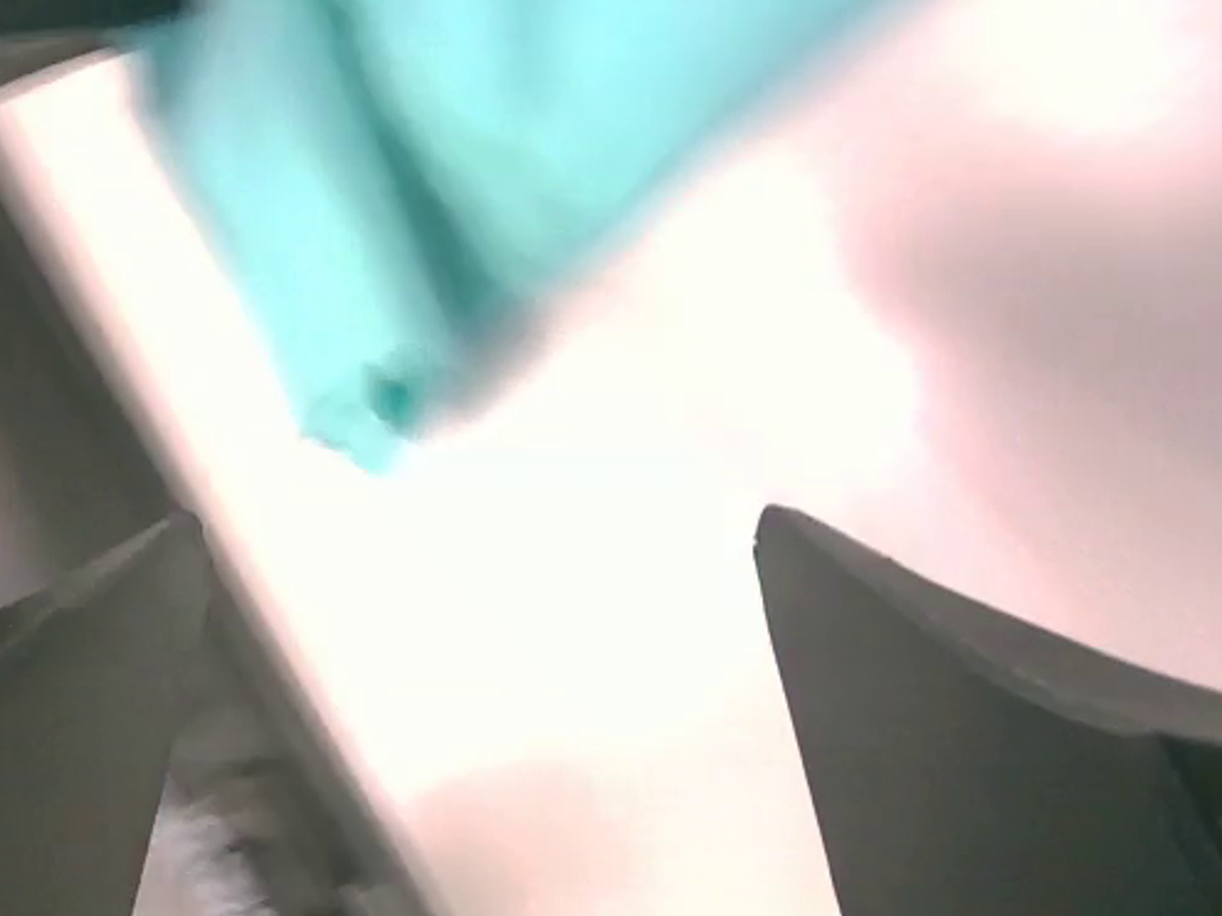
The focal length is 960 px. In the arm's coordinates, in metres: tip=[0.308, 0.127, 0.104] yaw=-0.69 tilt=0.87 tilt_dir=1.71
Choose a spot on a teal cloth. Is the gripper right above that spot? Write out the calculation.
Teal cloth: pixel (467, 28)
Spot straight below the gripper: (768, 382)
Error right in the image ≈ -0.087 m
Error up in the image ≈ 0.077 m
Image right, in the arm's axes = (cos(yaw), sin(yaw)) = (cos(-0.69), sin(-0.69)) = (0.771, -0.637)
Image up, in the arm's axes = (-sin(yaw), cos(yaw)) = (0.637, 0.771)
Move = error right · image right + error up · image up = -0.087 · (0.771, -0.637) + 0.077 · (0.637, 0.771) = (-0.018, 0.115) m
Target = tip + move = (0.308, 0.127) + (-0.018, 0.115) = (0.290, 0.242) m
Length of the move = √((-0.018)² + 0.115²) = 0.116 m
Lined up (within 0.02 m)? 0.116 ≥ 0.02, so no
